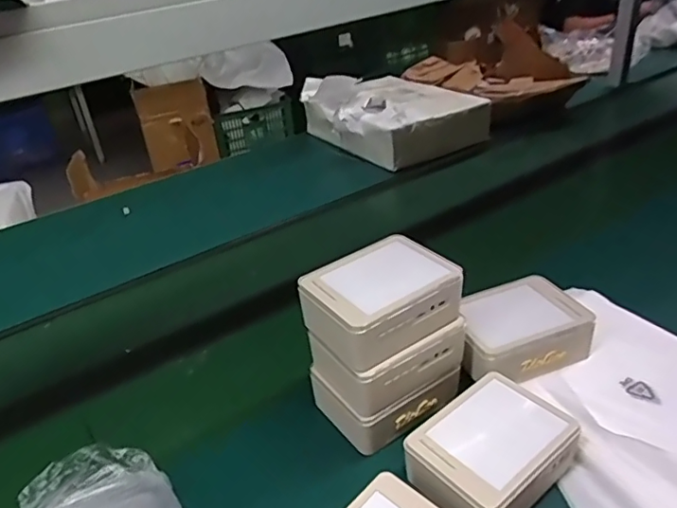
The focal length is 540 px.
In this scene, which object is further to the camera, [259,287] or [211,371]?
[259,287]

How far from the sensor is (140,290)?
0.89m

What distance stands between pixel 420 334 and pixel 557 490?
0.624ft

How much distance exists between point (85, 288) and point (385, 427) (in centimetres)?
59.1

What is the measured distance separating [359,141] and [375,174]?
0.327ft

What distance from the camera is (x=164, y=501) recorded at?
1.592 ft

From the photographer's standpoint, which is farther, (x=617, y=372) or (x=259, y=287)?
(x=259, y=287)

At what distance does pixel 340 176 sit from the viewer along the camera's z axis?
4.201 ft

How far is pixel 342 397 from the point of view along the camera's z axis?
55.8 cm

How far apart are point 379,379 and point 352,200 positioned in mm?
607

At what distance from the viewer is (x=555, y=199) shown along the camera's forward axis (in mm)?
1223

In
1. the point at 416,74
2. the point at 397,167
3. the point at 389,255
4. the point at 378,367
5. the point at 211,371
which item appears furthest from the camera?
the point at 416,74

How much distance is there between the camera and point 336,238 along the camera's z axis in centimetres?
107.1

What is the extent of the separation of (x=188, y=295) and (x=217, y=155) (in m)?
1.91

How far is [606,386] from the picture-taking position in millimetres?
591

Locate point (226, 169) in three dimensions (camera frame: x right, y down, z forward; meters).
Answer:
(-0.283, -0.215, 1.355)

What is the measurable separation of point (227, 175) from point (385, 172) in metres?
0.43

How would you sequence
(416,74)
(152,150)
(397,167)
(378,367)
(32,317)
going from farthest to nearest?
1. (152,150)
2. (416,74)
3. (397,167)
4. (32,317)
5. (378,367)

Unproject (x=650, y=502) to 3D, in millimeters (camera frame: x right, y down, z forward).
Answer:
(270, 216, 488)

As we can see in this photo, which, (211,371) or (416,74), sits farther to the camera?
(416,74)

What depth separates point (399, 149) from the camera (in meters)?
1.16

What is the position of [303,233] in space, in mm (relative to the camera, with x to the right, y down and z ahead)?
(-68, -39, 1032)

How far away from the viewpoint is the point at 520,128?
4.126 ft
